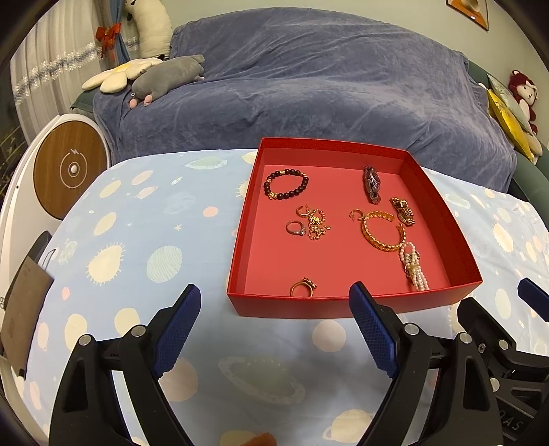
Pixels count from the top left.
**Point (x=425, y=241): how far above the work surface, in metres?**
0.000 m

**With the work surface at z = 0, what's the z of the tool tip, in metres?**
0.063 m

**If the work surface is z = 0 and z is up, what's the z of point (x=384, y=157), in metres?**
0.029 m

